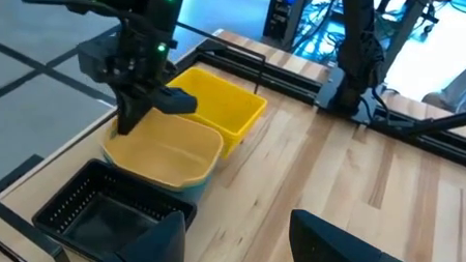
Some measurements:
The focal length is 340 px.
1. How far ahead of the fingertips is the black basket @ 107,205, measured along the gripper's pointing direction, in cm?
33.0 cm
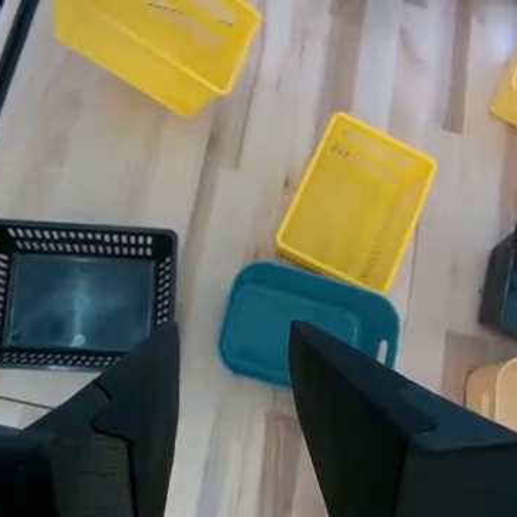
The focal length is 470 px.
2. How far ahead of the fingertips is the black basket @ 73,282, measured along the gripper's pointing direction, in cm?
28.8 cm
